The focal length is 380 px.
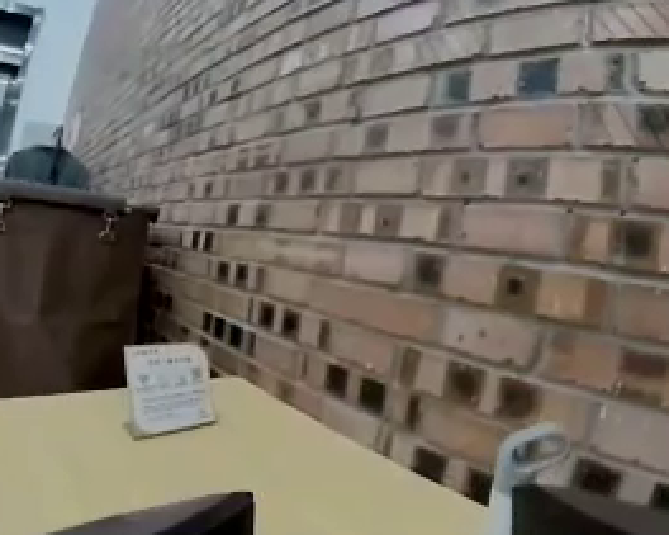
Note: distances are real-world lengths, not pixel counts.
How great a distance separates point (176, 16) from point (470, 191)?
1365 millimetres

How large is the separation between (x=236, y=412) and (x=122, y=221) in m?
0.514

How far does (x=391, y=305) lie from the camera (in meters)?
0.486

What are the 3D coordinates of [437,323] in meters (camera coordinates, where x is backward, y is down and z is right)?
(-0.437, 0.066, 0.121)

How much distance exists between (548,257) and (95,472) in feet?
1.733

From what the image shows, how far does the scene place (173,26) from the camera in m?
1.222

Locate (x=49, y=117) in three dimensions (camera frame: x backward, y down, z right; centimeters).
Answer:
(-342.7, -156.9, -295.7)

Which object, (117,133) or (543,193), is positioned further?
(117,133)

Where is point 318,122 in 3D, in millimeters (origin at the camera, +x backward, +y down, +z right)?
(-618, -240, -30)

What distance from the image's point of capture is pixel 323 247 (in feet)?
1.921

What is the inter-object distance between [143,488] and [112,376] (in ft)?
1.848

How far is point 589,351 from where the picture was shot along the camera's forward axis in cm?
31.4

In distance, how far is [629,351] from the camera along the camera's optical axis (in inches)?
11.29

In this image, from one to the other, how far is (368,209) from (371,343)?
185 millimetres

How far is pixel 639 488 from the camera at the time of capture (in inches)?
10.19

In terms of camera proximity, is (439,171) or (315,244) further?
(315,244)

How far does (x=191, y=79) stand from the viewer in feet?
3.379

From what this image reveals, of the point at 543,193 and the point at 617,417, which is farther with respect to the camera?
the point at 543,193

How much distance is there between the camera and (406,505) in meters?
0.364

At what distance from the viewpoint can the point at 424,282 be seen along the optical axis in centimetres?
45.4

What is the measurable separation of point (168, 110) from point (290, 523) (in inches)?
47.11

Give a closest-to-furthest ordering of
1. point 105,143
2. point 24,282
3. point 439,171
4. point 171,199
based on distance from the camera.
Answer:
point 439,171 < point 24,282 < point 171,199 < point 105,143

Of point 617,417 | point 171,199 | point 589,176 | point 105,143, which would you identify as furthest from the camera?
point 105,143
